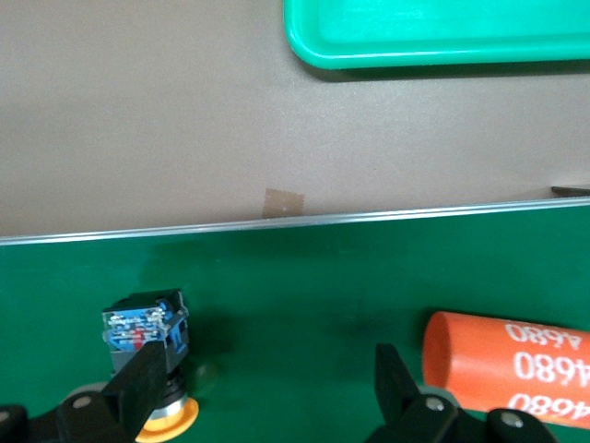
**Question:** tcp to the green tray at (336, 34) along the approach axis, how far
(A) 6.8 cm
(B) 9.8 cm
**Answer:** (B)

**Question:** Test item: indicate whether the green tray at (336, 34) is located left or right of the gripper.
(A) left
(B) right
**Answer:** (B)

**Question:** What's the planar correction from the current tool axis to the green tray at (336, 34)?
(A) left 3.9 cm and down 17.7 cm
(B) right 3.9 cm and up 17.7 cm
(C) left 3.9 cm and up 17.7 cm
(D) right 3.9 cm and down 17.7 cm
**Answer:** (B)

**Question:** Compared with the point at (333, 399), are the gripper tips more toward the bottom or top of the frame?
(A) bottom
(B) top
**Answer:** (B)

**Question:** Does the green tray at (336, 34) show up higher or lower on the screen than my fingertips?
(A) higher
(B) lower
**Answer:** (A)

